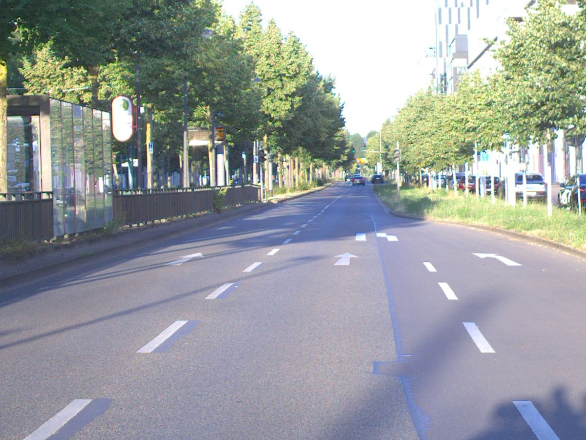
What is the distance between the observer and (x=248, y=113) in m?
70.3

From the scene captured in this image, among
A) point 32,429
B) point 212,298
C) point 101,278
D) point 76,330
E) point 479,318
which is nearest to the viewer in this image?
point 32,429

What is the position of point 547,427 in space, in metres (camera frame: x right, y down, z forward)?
(1.54, 1.25, 9.97)

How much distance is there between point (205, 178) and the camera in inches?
2315

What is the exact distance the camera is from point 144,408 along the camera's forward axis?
1088 cm

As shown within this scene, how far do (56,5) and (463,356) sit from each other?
51.6 ft

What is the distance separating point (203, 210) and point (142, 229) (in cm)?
1444

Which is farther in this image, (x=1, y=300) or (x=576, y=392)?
(x=1, y=300)

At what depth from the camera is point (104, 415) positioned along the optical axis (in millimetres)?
10508

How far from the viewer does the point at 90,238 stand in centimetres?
3156

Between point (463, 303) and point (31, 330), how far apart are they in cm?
563

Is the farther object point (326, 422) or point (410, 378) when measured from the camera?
point (410, 378)

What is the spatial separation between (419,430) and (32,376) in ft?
11.9

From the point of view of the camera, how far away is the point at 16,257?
2522 centimetres

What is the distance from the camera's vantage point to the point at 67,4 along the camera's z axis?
2777cm

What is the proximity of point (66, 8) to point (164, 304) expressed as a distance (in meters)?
10.2

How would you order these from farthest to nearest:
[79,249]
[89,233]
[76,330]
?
1. [89,233]
2. [79,249]
3. [76,330]

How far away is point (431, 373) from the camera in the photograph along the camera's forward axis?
12820mm

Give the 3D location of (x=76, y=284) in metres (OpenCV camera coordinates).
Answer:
(-2.97, 0.87, 22.67)

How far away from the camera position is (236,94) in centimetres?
5751

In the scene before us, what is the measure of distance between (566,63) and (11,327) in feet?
82.5

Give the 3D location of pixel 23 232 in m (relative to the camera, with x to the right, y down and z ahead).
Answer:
(-4.28, 0.19, 26.30)

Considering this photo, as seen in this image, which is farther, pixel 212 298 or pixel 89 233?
pixel 89 233
